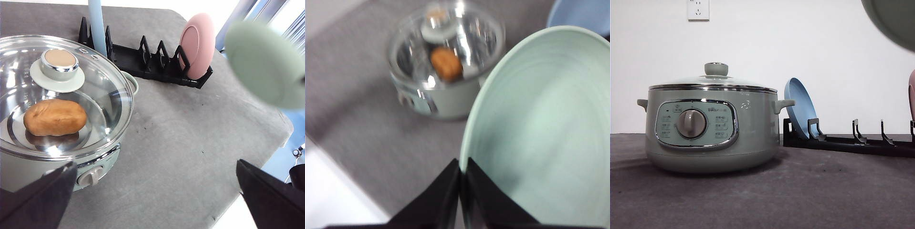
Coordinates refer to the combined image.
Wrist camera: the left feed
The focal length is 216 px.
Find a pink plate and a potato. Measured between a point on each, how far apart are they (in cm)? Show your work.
Pink plate: at (197, 45), depth ≈ 63.6 cm
Potato: at (55, 117), depth ≈ 34.5 cm
Gap across the image ≈ 34.7 cm
Depth gap = 63.6 − 34.5 = 29.1 cm
Total distance = √(gap across the image² + depth gap²) = √(34.7² + 29.1²) = 45.3 cm
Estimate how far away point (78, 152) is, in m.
0.28
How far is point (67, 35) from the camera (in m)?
0.65
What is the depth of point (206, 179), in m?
0.52
